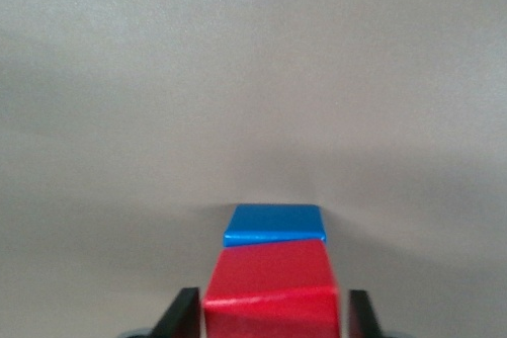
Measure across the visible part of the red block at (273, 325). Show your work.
Actual size: about 4.8 cm
Edge pixels: (206, 332), (338, 319)
Apparent size = sqrt((338 - 206)^2 + (332 - 319)^2) = 133 px
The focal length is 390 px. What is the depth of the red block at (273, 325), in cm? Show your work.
Depth = focal length * actual size / apparent size = 390 * 4.8 / 133 = 14.1 cm
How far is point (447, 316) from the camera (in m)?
0.252
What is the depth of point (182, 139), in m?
0.224
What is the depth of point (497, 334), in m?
0.255
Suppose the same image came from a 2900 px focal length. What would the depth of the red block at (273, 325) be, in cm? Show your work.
Depth = focal length * actual size / apparent size = 2900 * 4.8 / 133 = 104.7 cm
